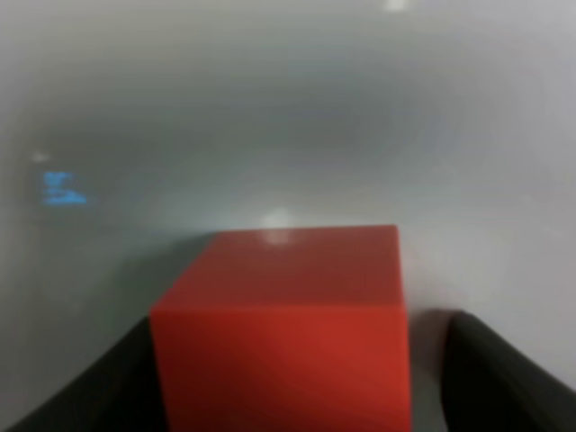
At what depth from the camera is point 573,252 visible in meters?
0.392
